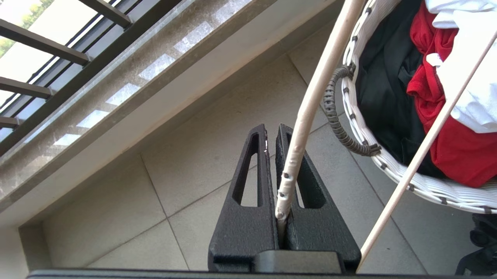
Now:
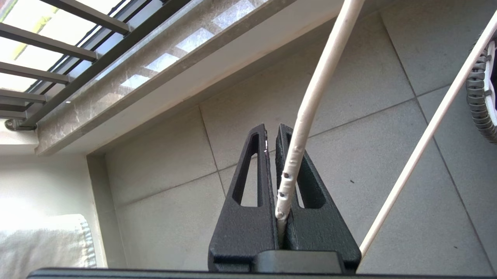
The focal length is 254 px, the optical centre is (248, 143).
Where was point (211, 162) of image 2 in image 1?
[159, 210]
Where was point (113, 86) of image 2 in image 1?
[41, 149]
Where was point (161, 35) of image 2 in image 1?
[87, 94]
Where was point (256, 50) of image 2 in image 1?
[185, 97]
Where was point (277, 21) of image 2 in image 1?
[197, 71]
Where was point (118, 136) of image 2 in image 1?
[55, 200]
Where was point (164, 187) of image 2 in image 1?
[113, 245]
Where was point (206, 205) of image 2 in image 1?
[159, 256]
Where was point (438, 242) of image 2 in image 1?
[375, 247]
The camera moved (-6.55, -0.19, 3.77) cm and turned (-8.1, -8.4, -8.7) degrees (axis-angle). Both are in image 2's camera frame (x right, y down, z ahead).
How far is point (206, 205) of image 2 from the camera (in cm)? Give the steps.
Same point in image 1: (159, 256)
Lens distortion: small
Without the rotation = (159, 256) rotated by (8.1, 8.4, 8.7) degrees = (190, 201)
Shift in x = 190 − 206 = -16 px
Pixels from centre = 190 − 248 = -58 px
Depth = (focal length × move right − pixels from centre × move ahead) / shift = (254 × (-6.55) − (-58) × 3.77) / (-16) = (-1663.7 − (-218.66)) / (-16) = -1445.04 / (-16) = 90.3 cm
